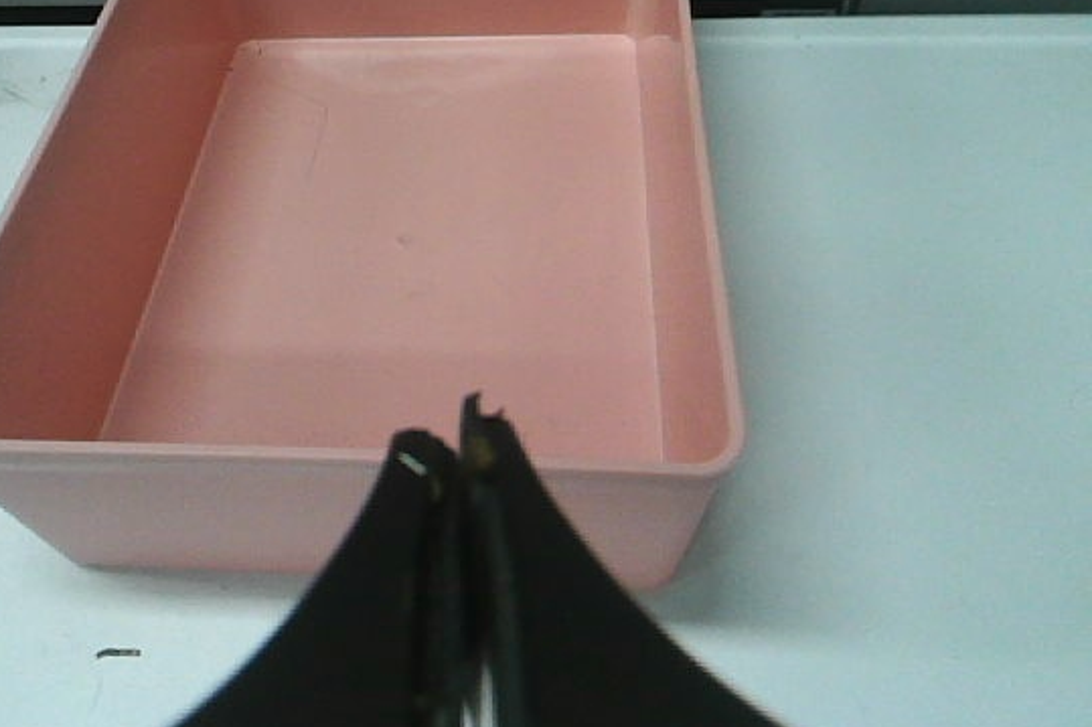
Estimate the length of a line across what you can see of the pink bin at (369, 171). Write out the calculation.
Actual span ≈ 23.5 cm
Opposite edges: (3, 218), (714, 218)
Span in the image = 714 - 3 = 711 px
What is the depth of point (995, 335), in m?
0.393
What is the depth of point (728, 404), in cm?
26.6
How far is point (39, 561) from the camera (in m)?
0.364
